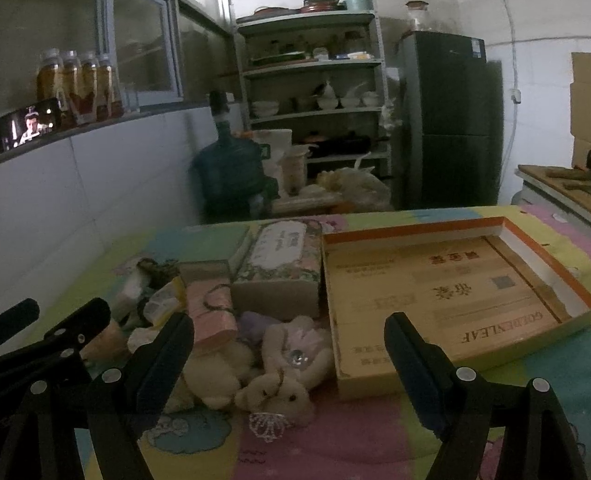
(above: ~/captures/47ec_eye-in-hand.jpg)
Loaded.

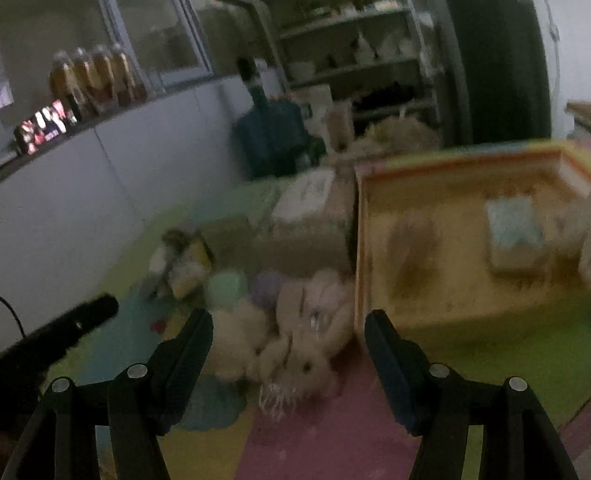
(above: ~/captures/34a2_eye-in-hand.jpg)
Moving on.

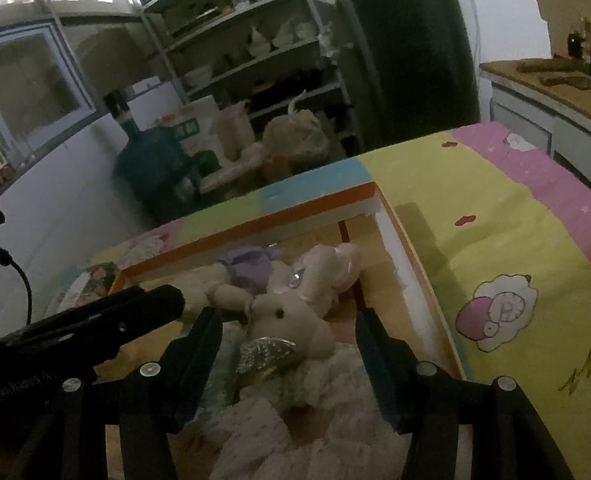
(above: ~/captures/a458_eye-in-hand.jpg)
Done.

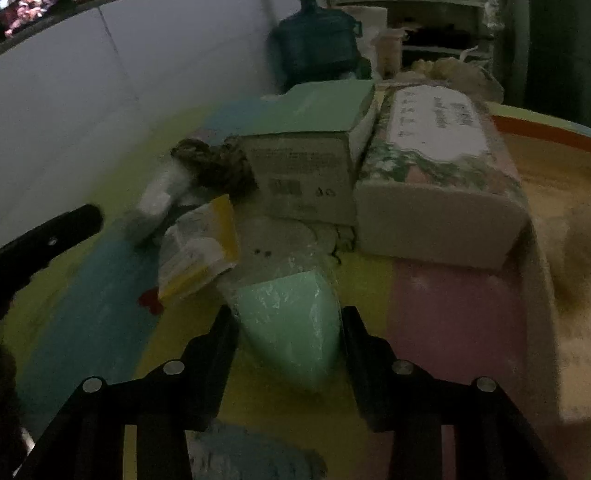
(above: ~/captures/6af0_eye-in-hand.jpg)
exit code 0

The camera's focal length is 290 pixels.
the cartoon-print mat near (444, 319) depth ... 12 centimetres
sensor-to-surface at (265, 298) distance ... 11 centimetres
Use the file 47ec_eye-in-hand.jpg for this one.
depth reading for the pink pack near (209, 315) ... 22 centimetres
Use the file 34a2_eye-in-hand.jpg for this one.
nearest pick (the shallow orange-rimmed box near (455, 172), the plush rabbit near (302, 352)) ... The plush rabbit
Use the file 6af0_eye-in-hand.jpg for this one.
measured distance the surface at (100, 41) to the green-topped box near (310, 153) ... 42 centimetres
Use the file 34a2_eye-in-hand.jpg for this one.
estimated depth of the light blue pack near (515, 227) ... 18 centimetres
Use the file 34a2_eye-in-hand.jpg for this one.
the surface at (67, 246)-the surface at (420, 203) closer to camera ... The surface at (420, 203)
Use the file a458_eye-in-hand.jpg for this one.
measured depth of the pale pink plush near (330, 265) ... 17 centimetres
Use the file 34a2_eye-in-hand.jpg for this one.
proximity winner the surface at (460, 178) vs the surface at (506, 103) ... The surface at (460, 178)
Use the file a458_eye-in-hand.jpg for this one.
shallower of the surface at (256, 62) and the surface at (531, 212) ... The surface at (531, 212)
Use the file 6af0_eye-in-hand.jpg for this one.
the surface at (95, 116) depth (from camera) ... 31 centimetres
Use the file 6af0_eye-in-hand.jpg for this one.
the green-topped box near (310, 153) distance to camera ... 15 centimetres
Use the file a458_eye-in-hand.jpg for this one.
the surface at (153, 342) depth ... 23 centimetres
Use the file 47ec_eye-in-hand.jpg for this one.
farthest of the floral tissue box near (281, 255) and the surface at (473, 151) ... The surface at (473, 151)
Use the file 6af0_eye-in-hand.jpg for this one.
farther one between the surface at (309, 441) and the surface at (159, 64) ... The surface at (159, 64)
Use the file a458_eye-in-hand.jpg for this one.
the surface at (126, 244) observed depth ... 43 centimetres
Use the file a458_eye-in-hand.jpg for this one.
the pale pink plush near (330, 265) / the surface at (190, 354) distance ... 10 centimetres
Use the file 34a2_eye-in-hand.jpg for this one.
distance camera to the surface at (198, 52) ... 102 centimetres
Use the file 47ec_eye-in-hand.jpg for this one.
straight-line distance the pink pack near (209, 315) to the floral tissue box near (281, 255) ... 11 centimetres
